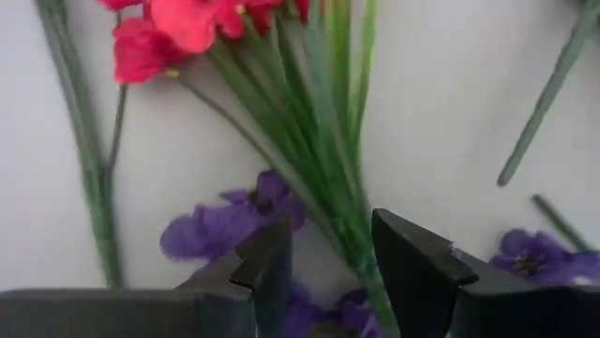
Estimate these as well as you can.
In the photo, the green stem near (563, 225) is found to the right of the gripper.
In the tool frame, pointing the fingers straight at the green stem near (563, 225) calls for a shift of 5.1 in right and 1.0 in down.
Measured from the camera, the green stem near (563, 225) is 6.3 in away.
